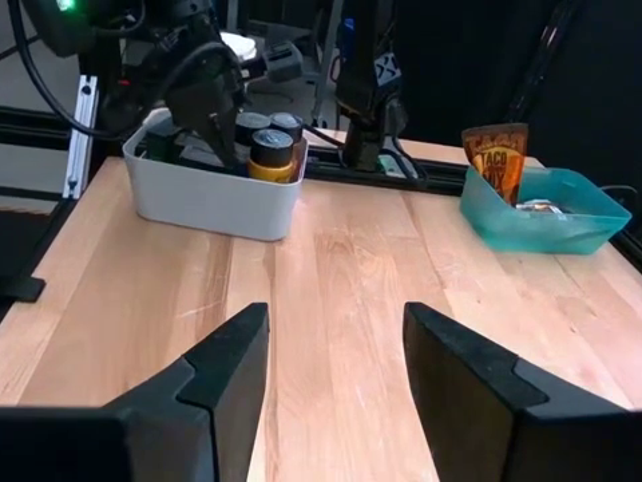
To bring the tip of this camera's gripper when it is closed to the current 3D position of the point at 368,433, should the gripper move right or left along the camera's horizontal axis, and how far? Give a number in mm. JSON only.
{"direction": "right", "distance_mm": 32}

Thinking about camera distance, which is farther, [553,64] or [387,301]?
[553,64]

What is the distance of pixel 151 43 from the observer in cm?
33.9

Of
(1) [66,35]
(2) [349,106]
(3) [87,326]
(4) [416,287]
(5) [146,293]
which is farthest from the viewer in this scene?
(2) [349,106]

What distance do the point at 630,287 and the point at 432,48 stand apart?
98.4cm

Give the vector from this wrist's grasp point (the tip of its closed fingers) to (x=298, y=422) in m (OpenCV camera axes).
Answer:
(-0.021, 0.120, 0.219)

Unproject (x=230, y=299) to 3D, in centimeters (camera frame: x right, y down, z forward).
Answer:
(-8.8, 5.6, 41.3)

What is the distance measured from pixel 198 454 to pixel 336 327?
0.36 m

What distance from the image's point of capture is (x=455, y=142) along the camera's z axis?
141.2cm

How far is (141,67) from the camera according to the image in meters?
0.34

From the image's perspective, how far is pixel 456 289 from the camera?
0.49 metres

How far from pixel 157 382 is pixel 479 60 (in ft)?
4.62

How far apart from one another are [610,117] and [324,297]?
123.3 cm

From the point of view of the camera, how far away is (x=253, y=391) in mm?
84

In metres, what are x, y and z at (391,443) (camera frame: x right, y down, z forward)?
(0.053, 0.154, 0.329)

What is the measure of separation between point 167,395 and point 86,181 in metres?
0.53

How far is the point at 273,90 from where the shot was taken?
9.705 feet

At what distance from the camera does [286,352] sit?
0.38m

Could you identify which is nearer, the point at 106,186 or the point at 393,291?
the point at 393,291

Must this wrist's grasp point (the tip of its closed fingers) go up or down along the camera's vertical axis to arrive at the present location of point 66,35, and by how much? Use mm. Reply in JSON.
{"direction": "up", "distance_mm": 164}

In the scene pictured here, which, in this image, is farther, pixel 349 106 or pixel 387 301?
pixel 349 106

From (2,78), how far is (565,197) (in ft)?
10.16

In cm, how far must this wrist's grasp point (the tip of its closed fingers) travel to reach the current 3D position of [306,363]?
27.7

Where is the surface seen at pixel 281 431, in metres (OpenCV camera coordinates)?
(-0.030, 0.142, 0.318)

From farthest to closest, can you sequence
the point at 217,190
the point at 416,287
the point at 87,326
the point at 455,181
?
the point at 455,181
the point at 416,287
the point at 217,190
the point at 87,326

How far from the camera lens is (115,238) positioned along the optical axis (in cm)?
44.5

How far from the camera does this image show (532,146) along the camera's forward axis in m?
1.34
